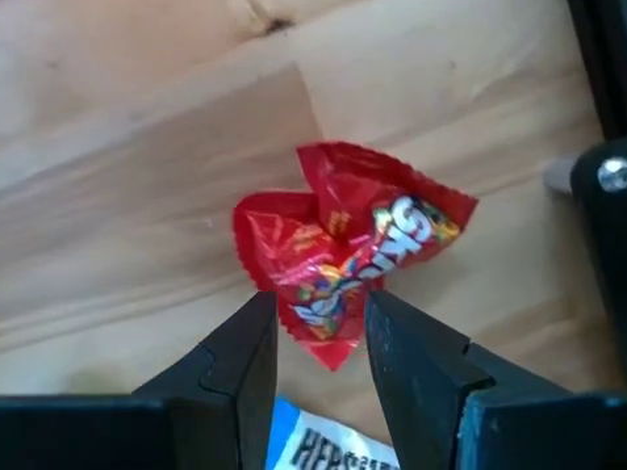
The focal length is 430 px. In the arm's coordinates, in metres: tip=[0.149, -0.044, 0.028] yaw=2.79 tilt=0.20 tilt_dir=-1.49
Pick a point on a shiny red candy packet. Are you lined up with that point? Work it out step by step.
Shiny red candy packet: pixel (324, 239)
Going straight down, the gripper lands at: (328, 280)
Offset right in the picture ≈ -0.002 m
Offset up in the picture ≈ 0.012 m
Picture right, in the arm's axes = (cos(yaw), sin(yaw)) = (cos(2.79), sin(2.79)) = (-0.939, 0.344)
Picture up, in the arm's axes = (-sin(yaw), cos(yaw)) = (-0.344, -0.939)
Move = offset right · picture right + offset up · picture up = -0.002 · (-0.939, 0.344) + 0.012 · (-0.344, -0.939) = (-0.002, -0.012) m
New position = tip + move = (0.149, -0.044) + (-0.002, -0.012) = (0.147, -0.056) m
Length of the move = √((-0.002)² + (-0.012)²) = 0.012 m
Lined up (within 0.02 m)? 0.012 < 0.02, so yes
